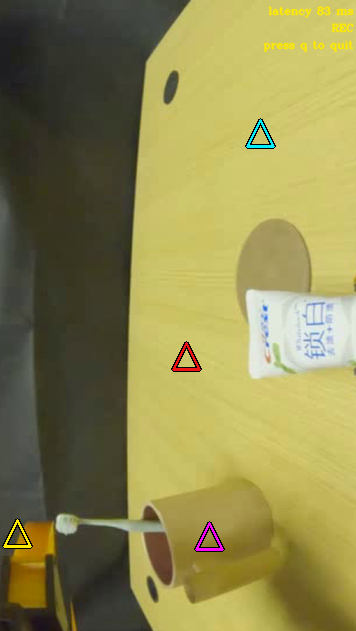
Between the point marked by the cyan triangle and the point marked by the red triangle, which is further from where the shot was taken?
The point marked by the red triangle is the more distant one.
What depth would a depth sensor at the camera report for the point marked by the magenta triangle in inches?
It's roughly 10 inches from the lens.
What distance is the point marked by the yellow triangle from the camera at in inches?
The camera is 23 inches from the point marked by the yellow triangle.
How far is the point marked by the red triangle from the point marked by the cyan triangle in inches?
Estimated: 10 inches.
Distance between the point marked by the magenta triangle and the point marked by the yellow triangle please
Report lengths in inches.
They're about 23 inches apart.
